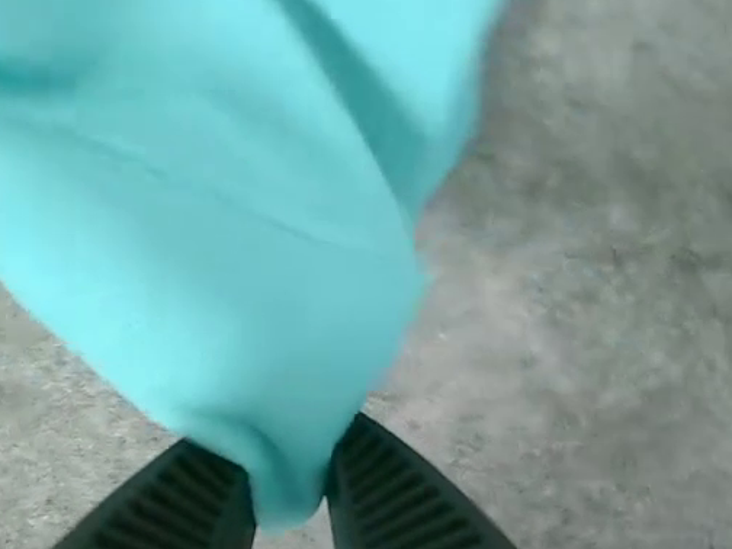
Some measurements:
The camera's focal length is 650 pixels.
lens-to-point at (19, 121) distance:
12.5 centimetres
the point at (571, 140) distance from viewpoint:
21.4 centimetres
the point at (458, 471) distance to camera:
24.9 centimetres
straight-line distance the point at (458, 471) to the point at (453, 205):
10.3 centimetres
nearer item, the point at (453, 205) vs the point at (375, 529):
The point at (375, 529)
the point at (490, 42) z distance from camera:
20.4 centimetres
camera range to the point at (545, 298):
23.0 centimetres
